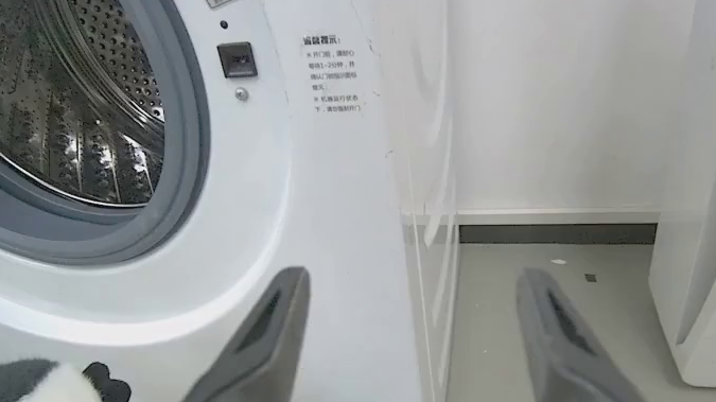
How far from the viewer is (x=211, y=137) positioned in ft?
1.300

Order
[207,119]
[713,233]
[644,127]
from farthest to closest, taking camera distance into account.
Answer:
[644,127], [713,233], [207,119]

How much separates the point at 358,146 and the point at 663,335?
61.8 cm

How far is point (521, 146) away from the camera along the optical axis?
87.0cm

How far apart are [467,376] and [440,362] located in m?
0.131

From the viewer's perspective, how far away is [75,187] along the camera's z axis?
59.3 centimetres

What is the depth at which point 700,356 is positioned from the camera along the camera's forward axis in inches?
22.77

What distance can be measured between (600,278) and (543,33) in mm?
407

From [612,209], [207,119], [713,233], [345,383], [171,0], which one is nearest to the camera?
[171,0]

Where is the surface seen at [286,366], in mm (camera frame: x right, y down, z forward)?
(-12, 29, 90)

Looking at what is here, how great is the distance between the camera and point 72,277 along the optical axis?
508 millimetres

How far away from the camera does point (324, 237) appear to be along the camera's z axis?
391 millimetres

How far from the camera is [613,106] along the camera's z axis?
79.7 cm

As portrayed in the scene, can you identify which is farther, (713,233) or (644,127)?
(644,127)

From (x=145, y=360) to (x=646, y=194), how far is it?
2.600ft

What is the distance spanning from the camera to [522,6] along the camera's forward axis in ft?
2.505

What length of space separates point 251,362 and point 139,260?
1.424 feet

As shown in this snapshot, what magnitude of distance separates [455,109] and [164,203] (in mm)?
561

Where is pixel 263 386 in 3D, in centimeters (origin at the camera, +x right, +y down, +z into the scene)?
(-1.5, 3.0, 8.2)

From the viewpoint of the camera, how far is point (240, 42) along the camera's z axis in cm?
35.3

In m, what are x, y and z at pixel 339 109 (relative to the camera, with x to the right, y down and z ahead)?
(-0.011, -0.057, 0.339)

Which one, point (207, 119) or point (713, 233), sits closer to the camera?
point (207, 119)

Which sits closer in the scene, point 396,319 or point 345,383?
point 396,319
